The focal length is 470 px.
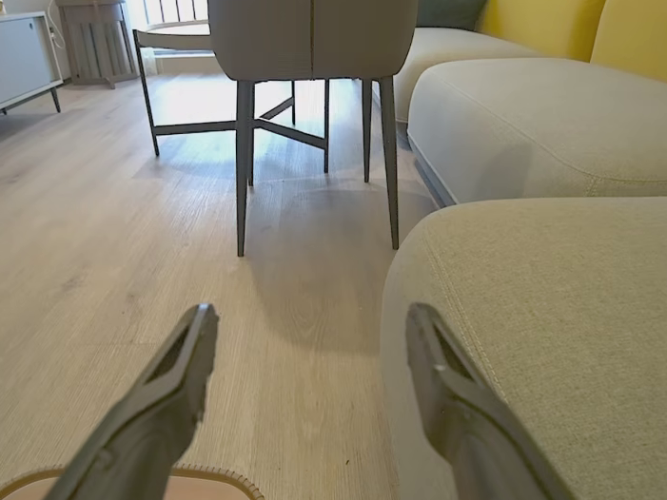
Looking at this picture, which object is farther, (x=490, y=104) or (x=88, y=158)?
(x=88, y=158)

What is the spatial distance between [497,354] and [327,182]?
1.24m

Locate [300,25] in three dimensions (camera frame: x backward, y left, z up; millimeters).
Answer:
(-909, 66, 446)

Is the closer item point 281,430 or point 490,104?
point 281,430

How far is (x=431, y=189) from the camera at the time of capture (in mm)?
1420

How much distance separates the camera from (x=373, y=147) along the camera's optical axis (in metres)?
1.81

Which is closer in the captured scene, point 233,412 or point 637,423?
point 637,423

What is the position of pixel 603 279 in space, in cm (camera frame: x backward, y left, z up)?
(-37.9, -21.2, -2.3)

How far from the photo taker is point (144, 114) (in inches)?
94.70

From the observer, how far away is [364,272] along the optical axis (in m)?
1.07

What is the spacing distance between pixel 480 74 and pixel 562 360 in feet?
3.57

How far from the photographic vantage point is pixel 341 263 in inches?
43.36

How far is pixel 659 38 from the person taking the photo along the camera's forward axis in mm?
1447

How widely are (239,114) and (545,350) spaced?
0.92m

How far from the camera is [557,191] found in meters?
0.73

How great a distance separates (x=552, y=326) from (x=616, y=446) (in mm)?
97

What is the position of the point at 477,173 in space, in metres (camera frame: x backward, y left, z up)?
(-1.027, -0.310, 0.167)

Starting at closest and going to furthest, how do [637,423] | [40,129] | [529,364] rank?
[637,423]
[529,364]
[40,129]

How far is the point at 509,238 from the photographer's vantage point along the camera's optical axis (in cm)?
46.2

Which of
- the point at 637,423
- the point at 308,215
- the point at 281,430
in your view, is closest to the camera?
the point at 637,423

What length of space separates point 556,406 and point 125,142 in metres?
2.12

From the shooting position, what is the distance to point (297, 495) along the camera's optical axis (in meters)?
0.61

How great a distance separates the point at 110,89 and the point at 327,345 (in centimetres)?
297.1
